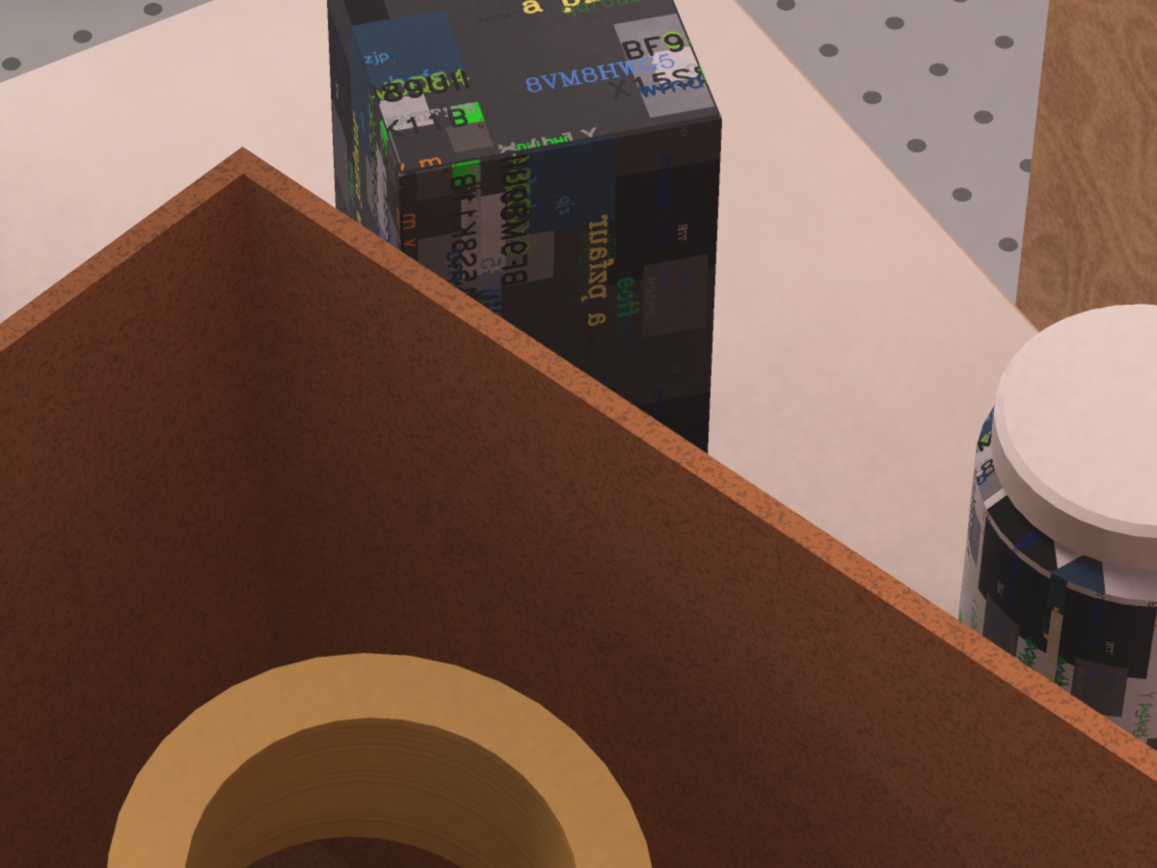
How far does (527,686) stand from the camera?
1.015 metres

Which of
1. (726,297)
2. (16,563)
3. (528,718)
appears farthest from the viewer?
(726,297)

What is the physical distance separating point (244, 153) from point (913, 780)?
0.193 meters

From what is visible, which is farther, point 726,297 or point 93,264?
point 726,297

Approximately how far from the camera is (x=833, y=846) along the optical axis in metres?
0.964

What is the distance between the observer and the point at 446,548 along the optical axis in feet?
3.299

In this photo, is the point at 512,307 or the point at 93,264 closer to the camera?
the point at 93,264

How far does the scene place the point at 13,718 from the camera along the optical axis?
101.7 cm

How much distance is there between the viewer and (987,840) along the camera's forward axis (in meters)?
0.922

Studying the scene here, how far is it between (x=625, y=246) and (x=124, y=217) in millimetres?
284

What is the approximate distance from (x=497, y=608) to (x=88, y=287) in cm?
11.8

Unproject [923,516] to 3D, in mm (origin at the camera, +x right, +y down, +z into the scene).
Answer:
(88, 21, 1207)

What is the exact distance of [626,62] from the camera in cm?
101.6

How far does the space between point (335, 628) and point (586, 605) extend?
0.333ft

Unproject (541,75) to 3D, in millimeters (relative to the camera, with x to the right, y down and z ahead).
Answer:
(-8, -77, 1013)

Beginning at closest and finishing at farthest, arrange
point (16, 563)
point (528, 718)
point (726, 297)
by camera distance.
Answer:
point (528, 718) → point (16, 563) → point (726, 297)

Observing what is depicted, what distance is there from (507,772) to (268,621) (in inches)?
6.88

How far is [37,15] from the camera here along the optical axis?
2.716 m

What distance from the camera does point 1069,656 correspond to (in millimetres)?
1092

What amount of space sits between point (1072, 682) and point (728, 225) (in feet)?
0.740

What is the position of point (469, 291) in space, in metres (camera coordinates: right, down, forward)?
(-0.024, -0.031, 1.024)

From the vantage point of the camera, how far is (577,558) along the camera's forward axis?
970 millimetres

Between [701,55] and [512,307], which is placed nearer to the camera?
[512,307]
